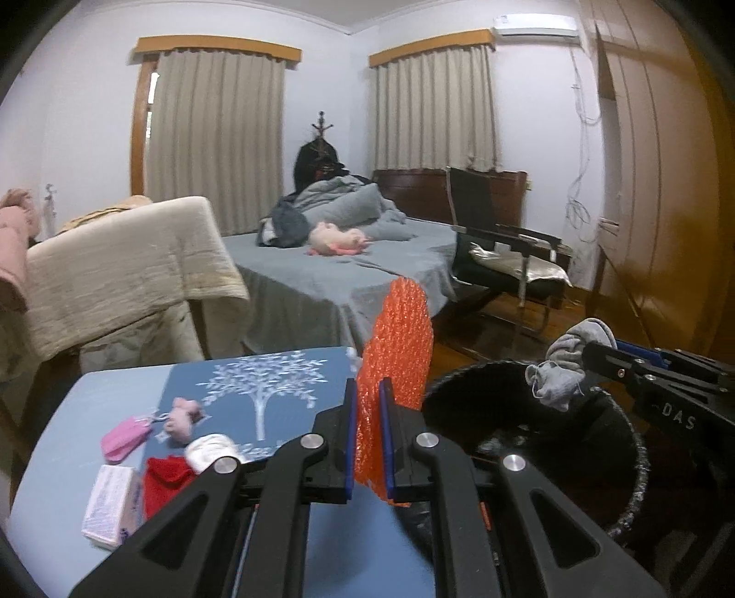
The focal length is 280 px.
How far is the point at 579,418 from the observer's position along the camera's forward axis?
0.309 m

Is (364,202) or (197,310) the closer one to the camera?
(197,310)

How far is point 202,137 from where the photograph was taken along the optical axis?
6.139 feet

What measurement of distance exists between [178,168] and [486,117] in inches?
110.54

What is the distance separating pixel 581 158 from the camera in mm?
1581

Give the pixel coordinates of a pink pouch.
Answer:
[124,434]

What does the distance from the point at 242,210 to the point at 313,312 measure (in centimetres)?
211.2

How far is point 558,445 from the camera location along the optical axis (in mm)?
324

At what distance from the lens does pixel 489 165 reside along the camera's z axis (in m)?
2.131

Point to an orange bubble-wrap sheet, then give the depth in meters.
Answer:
[398, 349], 0.148 meters

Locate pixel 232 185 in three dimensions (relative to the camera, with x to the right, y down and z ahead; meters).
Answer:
(-1.308, -1.231, 2.290)

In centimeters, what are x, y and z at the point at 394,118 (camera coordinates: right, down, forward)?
(28.9, -213.0, 254.8)

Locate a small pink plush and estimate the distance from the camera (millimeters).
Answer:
(184, 414), 284 millimeters

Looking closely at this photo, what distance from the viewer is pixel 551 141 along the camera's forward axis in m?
1.704

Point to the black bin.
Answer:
(634,460)

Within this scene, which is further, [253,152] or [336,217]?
[253,152]

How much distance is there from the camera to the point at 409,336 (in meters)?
0.155

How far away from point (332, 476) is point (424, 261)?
1259mm

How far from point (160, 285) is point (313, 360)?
1.570 feet

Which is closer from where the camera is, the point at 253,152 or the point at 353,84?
the point at 253,152

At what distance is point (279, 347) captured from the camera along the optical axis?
123.7 cm

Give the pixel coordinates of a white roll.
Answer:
(212,453)

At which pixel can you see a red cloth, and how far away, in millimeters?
[163,481], 194 millimeters
